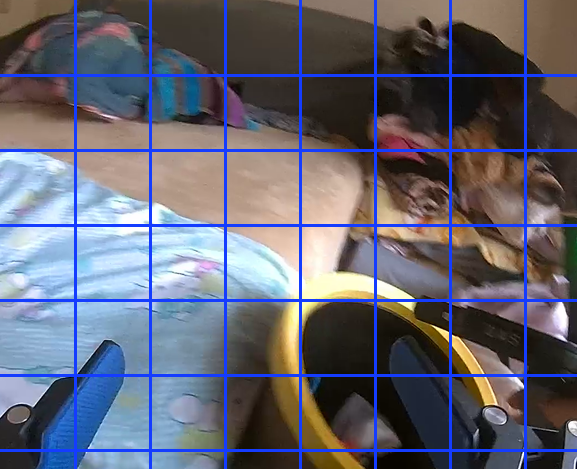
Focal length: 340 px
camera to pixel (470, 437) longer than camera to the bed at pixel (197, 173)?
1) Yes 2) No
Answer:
2) No
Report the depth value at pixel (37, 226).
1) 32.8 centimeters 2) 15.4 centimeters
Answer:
1) 32.8 centimeters
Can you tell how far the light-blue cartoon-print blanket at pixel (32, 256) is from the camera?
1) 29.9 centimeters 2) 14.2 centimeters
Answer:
1) 29.9 centimeters
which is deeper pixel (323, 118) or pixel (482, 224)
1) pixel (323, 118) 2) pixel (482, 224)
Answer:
1) pixel (323, 118)
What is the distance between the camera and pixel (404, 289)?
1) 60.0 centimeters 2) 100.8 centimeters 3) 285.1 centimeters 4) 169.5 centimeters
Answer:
2) 100.8 centimeters
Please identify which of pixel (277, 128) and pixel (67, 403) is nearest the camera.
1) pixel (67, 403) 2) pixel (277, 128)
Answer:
1) pixel (67, 403)
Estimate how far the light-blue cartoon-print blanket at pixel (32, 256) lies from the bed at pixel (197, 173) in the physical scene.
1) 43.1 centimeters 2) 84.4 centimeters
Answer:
1) 43.1 centimeters
